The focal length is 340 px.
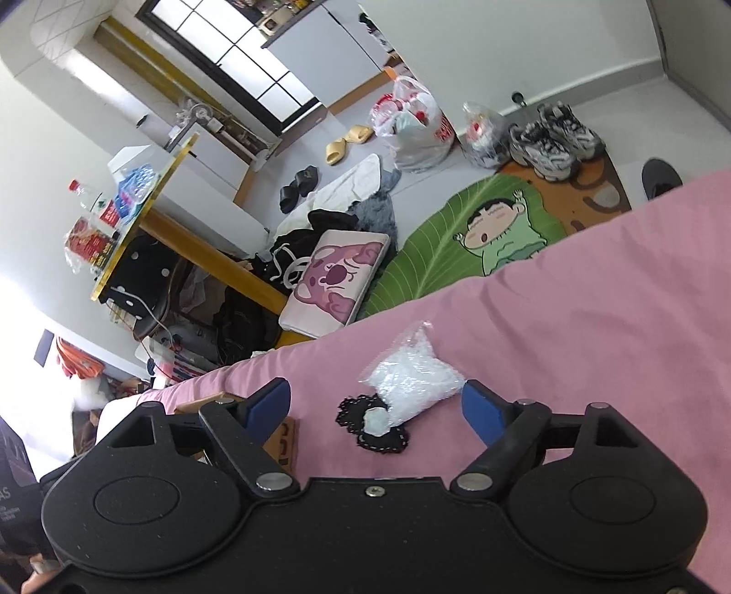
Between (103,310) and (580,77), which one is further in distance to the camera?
(103,310)

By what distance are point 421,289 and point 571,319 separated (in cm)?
71.5

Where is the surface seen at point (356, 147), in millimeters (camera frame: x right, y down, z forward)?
(-98, -797, 1635)

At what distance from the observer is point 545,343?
0.230 meters

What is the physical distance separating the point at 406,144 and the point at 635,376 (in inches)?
42.58

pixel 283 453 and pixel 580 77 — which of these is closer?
pixel 283 453

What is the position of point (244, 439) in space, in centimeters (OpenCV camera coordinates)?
(-3.1, 3.3, 7.2)

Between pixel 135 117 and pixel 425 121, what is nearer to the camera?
pixel 425 121

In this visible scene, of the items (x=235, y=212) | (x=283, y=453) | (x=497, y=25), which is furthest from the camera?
(x=235, y=212)

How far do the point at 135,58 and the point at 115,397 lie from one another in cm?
275.5

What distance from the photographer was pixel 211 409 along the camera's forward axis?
3.38 inches

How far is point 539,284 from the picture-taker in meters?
0.253

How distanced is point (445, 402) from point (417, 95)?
1126mm

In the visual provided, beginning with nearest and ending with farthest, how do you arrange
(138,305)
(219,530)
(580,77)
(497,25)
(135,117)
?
1. (219,530)
2. (497,25)
3. (580,77)
4. (138,305)
5. (135,117)

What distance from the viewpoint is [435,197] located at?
109.2 cm

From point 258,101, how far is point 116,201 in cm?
241.3

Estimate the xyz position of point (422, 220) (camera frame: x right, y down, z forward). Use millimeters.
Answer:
(153, -265, 1079)

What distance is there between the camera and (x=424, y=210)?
109.6 centimetres

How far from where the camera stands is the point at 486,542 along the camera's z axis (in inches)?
1.62

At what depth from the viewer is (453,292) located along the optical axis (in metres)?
0.307

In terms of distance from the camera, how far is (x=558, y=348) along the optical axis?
221 millimetres

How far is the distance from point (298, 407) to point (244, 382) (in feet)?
0.426

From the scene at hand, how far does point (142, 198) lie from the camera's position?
57.5cm
